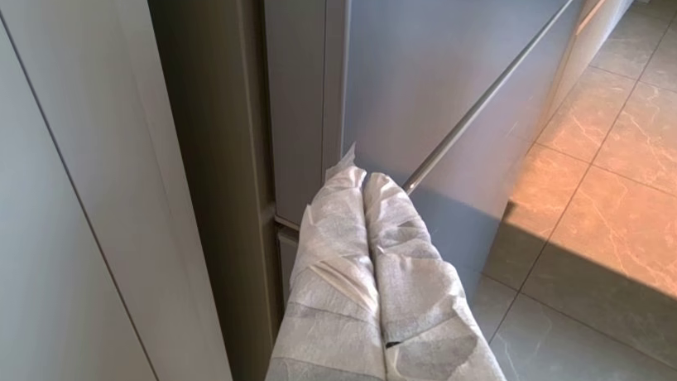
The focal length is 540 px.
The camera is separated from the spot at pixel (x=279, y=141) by 0.33 m.
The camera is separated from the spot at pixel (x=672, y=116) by 1.97 m.
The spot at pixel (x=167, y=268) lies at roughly 0.35 m from the camera.
